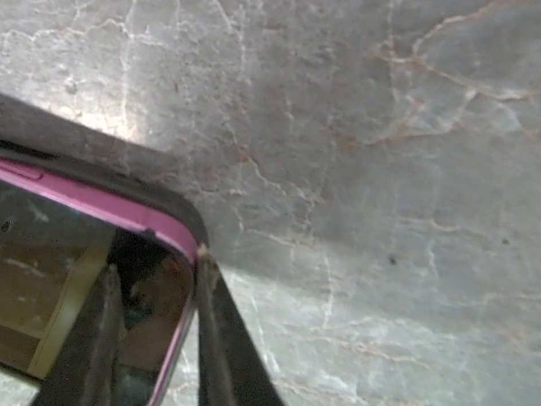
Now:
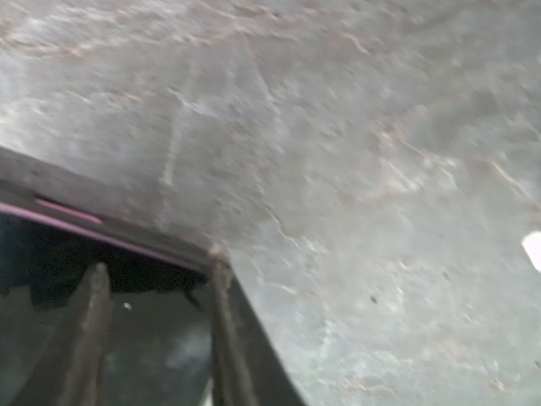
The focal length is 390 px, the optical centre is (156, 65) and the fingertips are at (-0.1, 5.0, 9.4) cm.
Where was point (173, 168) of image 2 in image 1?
[128, 105]
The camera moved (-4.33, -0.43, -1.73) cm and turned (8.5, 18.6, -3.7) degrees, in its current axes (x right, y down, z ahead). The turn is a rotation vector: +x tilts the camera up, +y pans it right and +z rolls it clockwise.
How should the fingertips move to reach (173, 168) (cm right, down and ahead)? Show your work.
Match in image 1: (128, 105)
Lens distortion: small
Without the rotation = (128, 105) rotated by (-8.5, -18.6, 3.7) degrees = (-15, 165)
Shift in x = -15 - 173 = -188 px
Pixels from centre = -15 - 156 = -171 px
Depth = (focal length · move right - pixels from centre · move ahead) / shift = (390 · (-4.33) - (-171) · (-1.73)) / (-188) = (-1688.7 - 295.83) / (-188) = -1984.53 / (-188) = 10.6 cm
Right of the camera ≈ 0.5 cm
Down from the camera ≈ 2.6 cm
Offset = (right, down, depth) - fingertips = (0.5, 2.6, 10.6) - (-0.1, 5.0, 9.4) = (0.6, -2.4, 1.2) cm
If I closed now, would that point be between the fingertips? no
